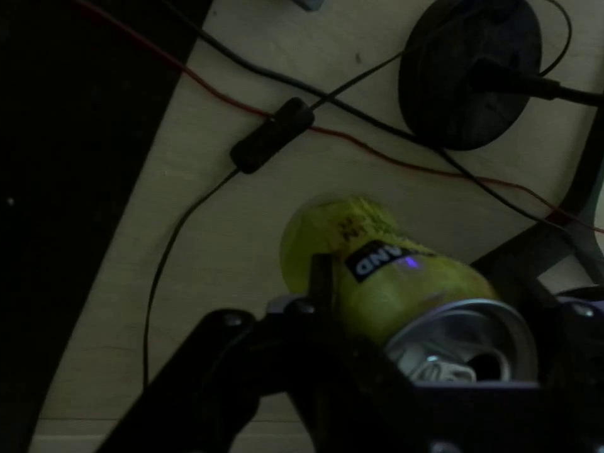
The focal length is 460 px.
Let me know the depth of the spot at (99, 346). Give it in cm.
About 34.8 cm.
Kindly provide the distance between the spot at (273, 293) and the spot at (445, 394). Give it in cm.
About 30.0 cm.
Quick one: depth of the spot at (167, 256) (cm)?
About 33.4 cm.
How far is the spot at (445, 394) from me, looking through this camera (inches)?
About 3.5 in.
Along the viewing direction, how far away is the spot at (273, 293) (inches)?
About 15.1 in.
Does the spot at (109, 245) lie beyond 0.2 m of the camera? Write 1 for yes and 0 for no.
1
